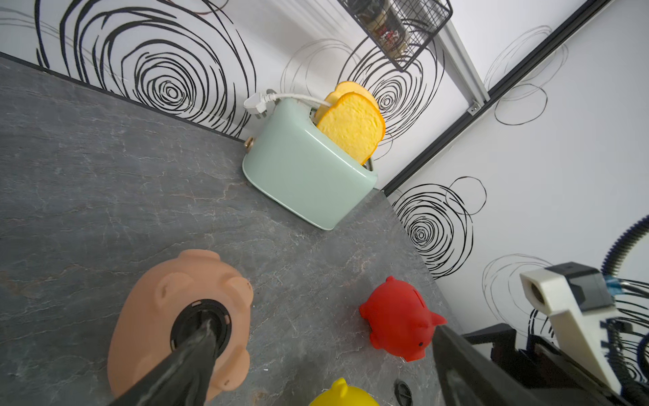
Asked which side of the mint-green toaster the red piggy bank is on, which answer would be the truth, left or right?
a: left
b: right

b

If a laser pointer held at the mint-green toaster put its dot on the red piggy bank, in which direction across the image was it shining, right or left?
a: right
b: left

a

